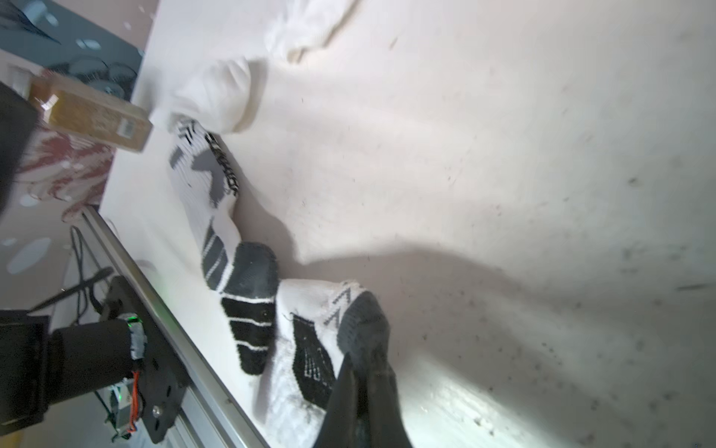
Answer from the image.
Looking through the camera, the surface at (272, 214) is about 8 inches away.
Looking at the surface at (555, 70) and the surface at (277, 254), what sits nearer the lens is the surface at (555, 70).
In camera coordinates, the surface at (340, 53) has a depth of 8 inches.
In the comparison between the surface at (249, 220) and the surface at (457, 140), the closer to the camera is the surface at (457, 140).
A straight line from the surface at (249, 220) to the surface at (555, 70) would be 9 inches long.
